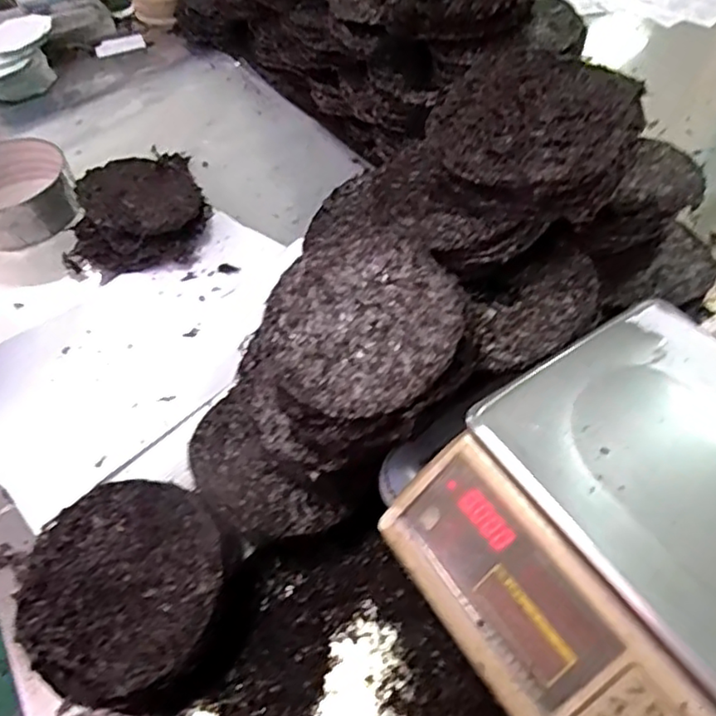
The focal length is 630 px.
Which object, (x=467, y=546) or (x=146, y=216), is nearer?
(x=467, y=546)

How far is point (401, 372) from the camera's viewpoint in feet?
1.93

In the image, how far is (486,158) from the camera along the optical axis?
24.94 inches

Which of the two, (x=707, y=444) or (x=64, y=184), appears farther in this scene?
(x=64, y=184)

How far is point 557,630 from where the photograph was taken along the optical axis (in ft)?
1.56

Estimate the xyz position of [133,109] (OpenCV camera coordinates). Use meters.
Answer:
(-0.454, -0.503, 1.263)

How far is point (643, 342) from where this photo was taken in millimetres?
557

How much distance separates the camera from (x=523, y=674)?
481mm

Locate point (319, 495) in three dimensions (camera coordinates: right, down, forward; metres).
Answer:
(-0.041, 0.148, 0.697)

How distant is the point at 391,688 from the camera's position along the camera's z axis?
66.4cm

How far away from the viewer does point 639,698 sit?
0.44m

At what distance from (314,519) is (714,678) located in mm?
391

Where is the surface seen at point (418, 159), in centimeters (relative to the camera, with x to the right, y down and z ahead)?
(7.3, -24.0, 75.3)

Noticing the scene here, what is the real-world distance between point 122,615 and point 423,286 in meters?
0.43

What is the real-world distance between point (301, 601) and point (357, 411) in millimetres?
250

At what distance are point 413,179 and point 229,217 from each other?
404mm

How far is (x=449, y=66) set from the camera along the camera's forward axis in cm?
79.4

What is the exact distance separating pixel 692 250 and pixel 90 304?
0.85 meters

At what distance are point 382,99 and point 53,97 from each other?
86.8 cm

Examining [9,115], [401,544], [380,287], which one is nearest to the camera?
[401,544]

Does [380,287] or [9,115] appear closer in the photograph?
[380,287]

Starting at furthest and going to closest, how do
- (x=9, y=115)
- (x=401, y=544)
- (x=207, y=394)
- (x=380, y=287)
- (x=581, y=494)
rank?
(x=9, y=115) → (x=207, y=394) → (x=380, y=287) → (x=401, y=544) → (x=581, y=494)

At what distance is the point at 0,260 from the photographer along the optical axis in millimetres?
1047
